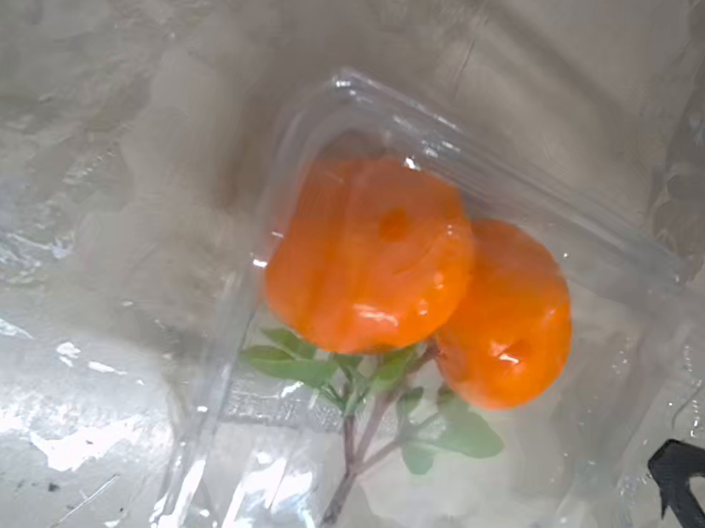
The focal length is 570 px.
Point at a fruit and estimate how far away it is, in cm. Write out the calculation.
Location: (366, 255)
Endpoints: (287, 223), (463, 297)
Size in pixels = sqrt((463 - 287)**2 + (297 - 223)**2) = 191 px
Physical size ~ 5.8 cm
Depth = focal length * physical size / size in pixels = 570 * 5.8 / 191 = 17.3 cm
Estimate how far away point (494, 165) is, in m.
0.221
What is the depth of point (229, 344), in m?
0.197
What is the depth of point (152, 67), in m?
0.152
